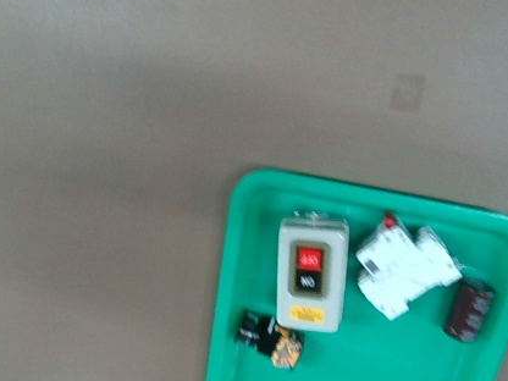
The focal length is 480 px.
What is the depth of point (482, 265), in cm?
41.6
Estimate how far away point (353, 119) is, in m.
0.407
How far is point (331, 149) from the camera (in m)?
0.420
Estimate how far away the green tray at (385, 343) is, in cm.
43.5
